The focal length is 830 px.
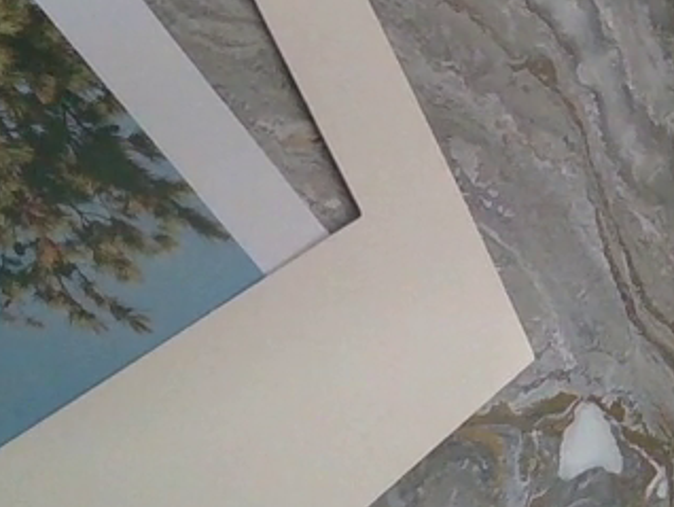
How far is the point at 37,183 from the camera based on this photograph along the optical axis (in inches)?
5.37

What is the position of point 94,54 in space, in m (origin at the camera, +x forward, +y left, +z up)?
(0.143, 0.042, 0.035)

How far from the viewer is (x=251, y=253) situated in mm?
157

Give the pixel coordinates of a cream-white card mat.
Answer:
[291,412]

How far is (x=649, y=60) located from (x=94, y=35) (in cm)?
14.8

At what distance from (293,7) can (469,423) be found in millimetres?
96

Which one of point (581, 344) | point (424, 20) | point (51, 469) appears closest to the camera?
point (51, 469)

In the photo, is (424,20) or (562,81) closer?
(424,20)

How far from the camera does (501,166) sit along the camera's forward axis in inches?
7.52

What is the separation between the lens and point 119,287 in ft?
0.47

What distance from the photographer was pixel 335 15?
0.17 metres

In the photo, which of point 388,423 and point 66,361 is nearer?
point 66,361

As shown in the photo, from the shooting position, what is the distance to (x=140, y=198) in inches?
5.73

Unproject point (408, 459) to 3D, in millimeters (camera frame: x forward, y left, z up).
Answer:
(174, -15, -42)

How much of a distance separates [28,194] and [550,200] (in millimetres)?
119

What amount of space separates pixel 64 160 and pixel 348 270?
0.06 meters

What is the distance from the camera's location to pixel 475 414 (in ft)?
0.60

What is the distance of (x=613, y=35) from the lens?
0.21 meters
